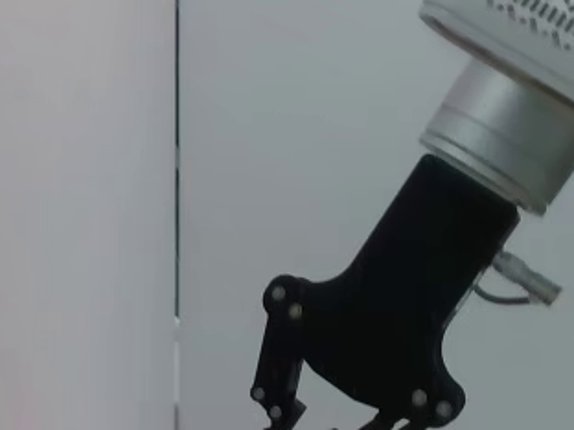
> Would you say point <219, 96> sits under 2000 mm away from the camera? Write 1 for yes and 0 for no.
1
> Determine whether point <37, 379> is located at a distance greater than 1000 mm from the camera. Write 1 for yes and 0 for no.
0
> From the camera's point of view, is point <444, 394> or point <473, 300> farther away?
point <473, 300>
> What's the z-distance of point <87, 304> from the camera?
805 mm
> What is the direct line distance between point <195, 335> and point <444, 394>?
522 mm
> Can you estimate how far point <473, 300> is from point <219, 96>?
271 mm
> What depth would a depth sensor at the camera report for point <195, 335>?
926 mm
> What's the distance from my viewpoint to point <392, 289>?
419 mm
